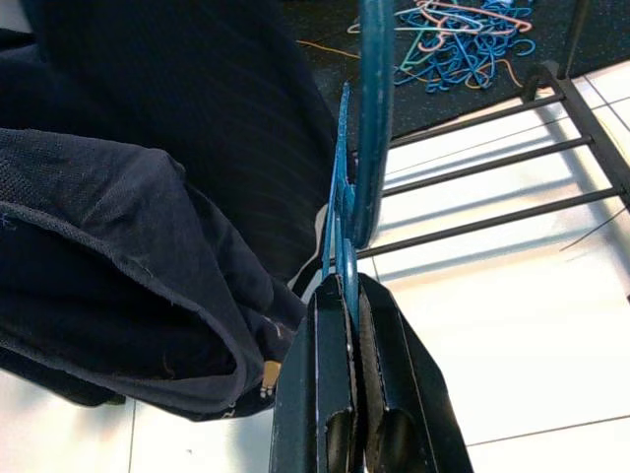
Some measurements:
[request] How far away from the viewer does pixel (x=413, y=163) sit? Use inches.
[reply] That's 36.9 in.
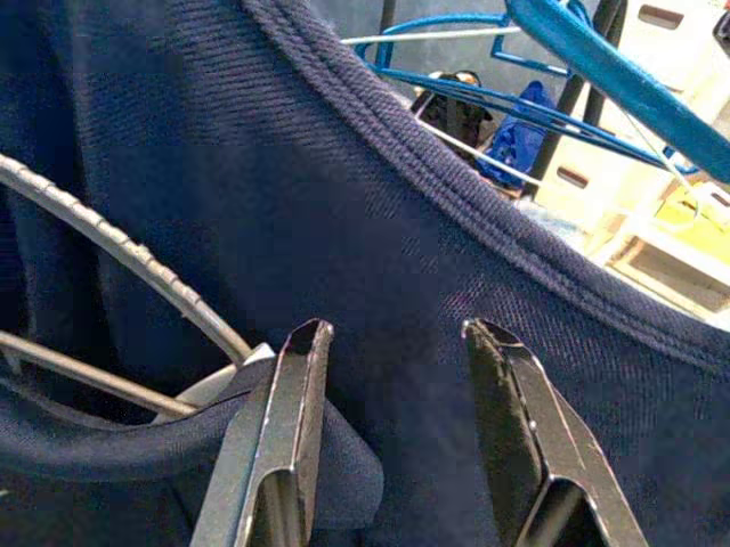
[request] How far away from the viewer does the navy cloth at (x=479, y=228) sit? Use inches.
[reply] That's 4.2 in.
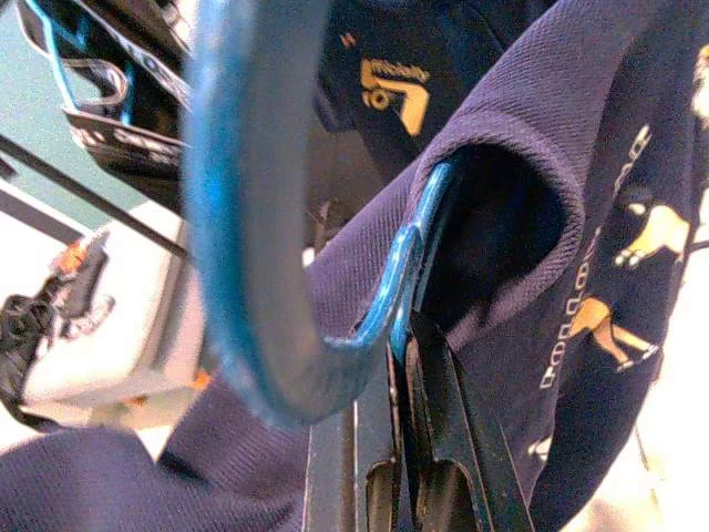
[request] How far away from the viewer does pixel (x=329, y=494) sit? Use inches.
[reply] That's 2.5 in.
